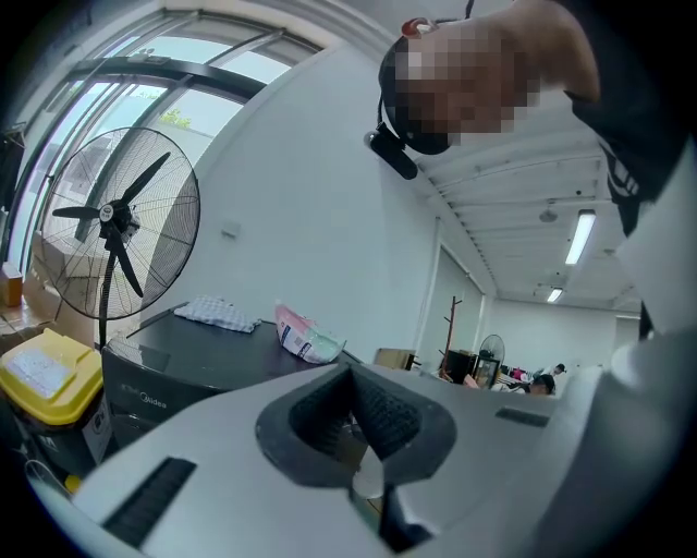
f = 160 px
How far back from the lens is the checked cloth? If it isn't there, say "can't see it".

1.5 ft

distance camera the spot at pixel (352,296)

4.5 ft

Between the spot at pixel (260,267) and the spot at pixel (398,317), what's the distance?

4.6 ft

